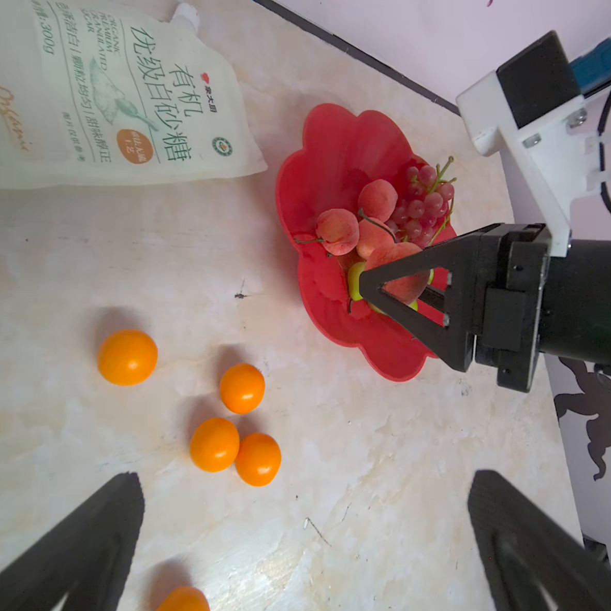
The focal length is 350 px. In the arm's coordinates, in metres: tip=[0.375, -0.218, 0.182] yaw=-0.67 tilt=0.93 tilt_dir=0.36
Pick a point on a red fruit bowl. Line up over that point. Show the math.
Red fruit bowl: at (354, 149)
Spot straight below the gripper: (151, 445)
Gap right in the image ≈ 0.163 m
Gap up in the image ≈ 0.264 m
Image right, in the arm's axes = (cos(yaw), sin(yaw)) = (cos(-0.67), sin(-0.67)) = (0.784, -0.621)
Image up, in the arm's axes = (-sin(yaw), cos(yaw)) = (0.621, 0.784)
Move = gap right * image right + gap up * image up = 0.163 * (0.784, -0.621) + 0.264 * (0.621, 0.784) = (0.292, 0.106) m
Target = tip + move = (0.375, -0.218) + (0.292, 0.106) = (0.667, -0.112) m
Length of the move = sqrt(0.292^2 + 0.106^2) = 0.311 m
Lined up already (within 0.02 m)? 0.311 >= 0.02, so no
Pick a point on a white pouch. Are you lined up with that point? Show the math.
White pouch: at (82, 93)
Spot straight below the gripper: (151, 445)
Gap right in the image ≈ -0.073 m
Gap up in the image ≈ 0.211 m
Image right, in the arm's axes = (cos(yaw), sin(yaw)) = (cos(-0.67), sin(-0.67)) = (0.784, -0.621)
Image up, in the arm's axes = (-sin(yaw), cos(yaw)) = (0.621, 0.784)
Move = gap right * image right + gap up * image up = -0.073 * (0.784, -0.621) + 0.211 * (0.621, 0.784) = (0.074, 0.211) m
Target = tip + move = (0.375, -0.218) + (0.074, 0.211) = (0.449, -0.007) m
Length of the move = sqrt(0.074^2 + 0.211^2) = 0.224 m
Lined up (within 0.02 m)? 0.224 >= 0.02, so no
